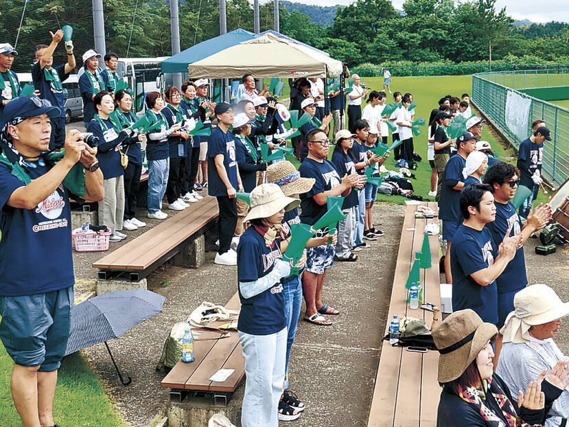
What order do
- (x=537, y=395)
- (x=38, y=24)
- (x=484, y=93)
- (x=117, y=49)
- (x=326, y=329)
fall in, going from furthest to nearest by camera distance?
1. (x=484, y=93)
2. (x=117, y=49)
3. (x=38, y=24)
4. (x=326, y=329)
5. (x=537, y=395)

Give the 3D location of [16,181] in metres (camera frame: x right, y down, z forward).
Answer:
(-1.53, -0.18, 3.78)

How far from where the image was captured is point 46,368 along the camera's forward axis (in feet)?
13.8

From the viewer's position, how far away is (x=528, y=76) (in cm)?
4345

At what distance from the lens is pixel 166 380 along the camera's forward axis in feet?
16.6

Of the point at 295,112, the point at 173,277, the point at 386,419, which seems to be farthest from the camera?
the point at 295,112

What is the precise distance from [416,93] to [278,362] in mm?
41257

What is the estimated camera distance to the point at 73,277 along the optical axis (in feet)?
13.6

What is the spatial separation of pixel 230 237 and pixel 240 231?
66cm

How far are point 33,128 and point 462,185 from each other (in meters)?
4.77

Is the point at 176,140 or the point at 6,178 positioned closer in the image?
the point at 6,178

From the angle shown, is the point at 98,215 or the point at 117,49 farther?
the point at 117,49

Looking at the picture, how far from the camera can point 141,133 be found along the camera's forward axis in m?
9.36

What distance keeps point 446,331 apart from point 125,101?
693 cm

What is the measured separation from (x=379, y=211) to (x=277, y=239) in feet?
25.9

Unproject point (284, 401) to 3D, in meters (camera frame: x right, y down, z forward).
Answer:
(0.00, 1.50, 5.28)

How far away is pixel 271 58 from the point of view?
13.3 meters

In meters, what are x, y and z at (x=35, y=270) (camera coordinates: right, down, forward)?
(-1.45, 0.33, 3.88)

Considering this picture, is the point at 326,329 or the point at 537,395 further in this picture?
the point at 326,329

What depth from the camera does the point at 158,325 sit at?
697cm

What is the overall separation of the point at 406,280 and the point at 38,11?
1255 cm

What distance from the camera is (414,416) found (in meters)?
4.48

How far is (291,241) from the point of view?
4371 millimetres
